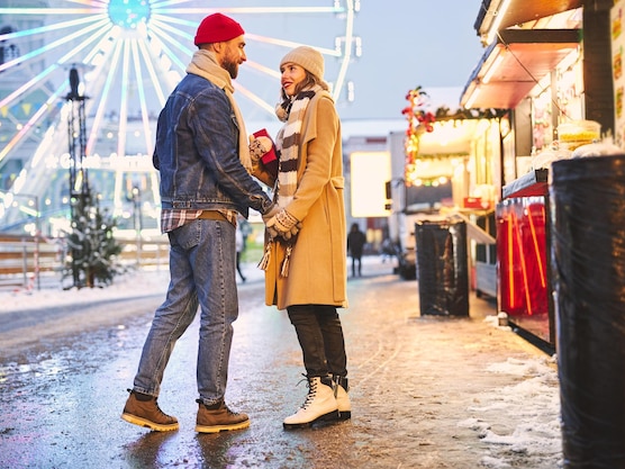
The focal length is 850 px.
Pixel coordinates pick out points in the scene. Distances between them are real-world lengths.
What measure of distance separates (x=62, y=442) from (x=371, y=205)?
2354 centimetres

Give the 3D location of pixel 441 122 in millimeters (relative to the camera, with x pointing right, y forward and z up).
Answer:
(1736, 11501, 1516)

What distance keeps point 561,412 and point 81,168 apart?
18.2m

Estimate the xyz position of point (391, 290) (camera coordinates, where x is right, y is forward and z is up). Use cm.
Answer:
(155, 1663, -110)

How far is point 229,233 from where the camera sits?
4048 millimetres

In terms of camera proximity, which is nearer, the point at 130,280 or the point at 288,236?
the point at 288,236

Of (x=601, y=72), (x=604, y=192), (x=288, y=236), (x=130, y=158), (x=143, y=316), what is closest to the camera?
(x=604, y=192)

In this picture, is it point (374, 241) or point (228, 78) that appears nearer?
point (228, 78)

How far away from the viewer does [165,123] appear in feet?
13.5

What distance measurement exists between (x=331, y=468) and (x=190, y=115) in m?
1.73

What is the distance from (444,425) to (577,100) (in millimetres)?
3812

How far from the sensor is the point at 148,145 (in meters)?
25.0

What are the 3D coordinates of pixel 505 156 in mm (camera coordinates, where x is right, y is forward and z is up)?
(2414, 10678, 971)

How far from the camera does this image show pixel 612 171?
2360mm

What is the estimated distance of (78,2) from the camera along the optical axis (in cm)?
2481

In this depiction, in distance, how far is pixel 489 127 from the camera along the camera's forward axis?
481 inches

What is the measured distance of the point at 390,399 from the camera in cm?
459

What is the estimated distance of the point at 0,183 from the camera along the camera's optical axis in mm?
55017

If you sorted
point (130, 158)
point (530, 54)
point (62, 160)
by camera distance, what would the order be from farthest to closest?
point (130, 158) > point (62, 160) > point (530, 54)

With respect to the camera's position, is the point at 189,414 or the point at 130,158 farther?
the point at 130,158

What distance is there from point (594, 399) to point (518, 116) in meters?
7.78

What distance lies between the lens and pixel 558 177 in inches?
98.2

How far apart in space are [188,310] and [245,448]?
83 cm
